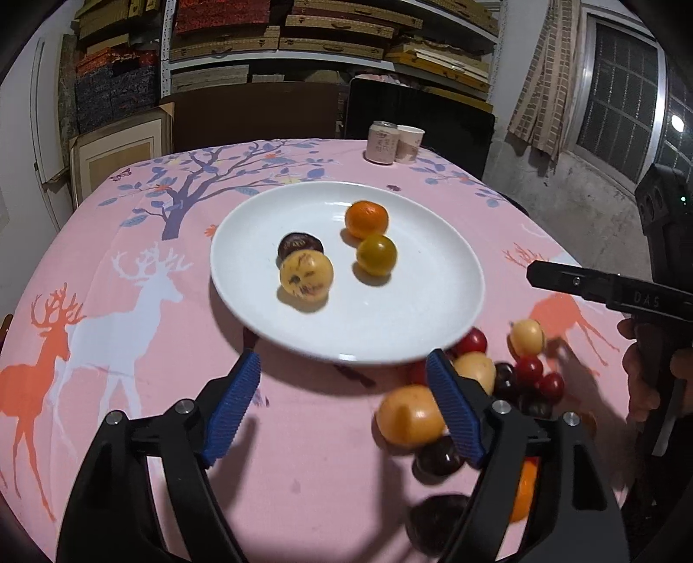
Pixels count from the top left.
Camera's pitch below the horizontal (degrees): 43
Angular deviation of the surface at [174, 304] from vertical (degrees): 90
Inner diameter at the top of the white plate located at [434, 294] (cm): 24.7
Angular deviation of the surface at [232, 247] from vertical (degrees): 45
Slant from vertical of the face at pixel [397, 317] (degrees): 88
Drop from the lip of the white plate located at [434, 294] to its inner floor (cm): 3.1
